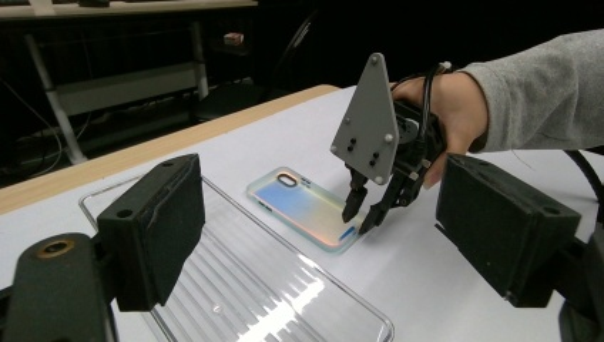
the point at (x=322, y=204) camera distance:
39.0 cm
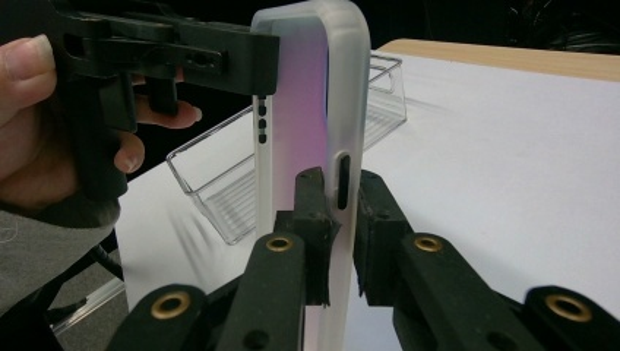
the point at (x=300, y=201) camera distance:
8.5 cm
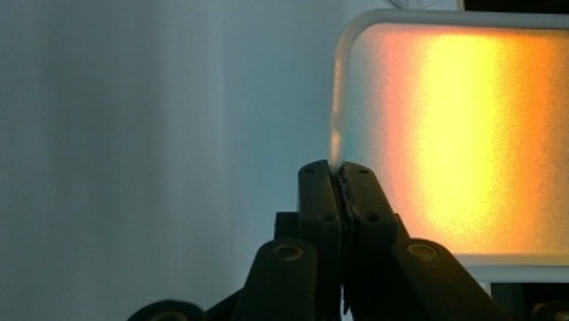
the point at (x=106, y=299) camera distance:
13.0 cm
